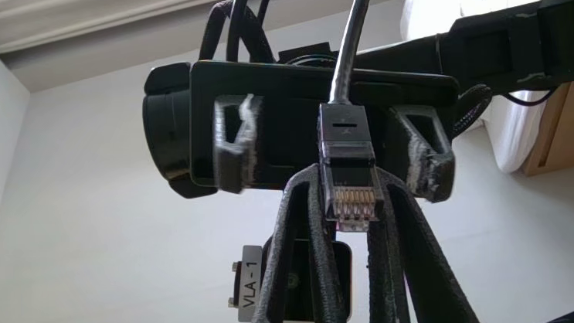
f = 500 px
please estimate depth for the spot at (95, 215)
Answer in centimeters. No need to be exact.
199 centimeters.
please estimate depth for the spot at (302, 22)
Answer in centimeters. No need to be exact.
252 centimeters.
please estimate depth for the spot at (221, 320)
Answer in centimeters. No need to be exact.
157 centimeters.
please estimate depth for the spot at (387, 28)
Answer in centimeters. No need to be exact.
232 centimeters.
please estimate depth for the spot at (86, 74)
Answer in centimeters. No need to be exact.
259 centimeters.
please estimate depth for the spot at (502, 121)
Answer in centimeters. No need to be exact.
166 centimeters.
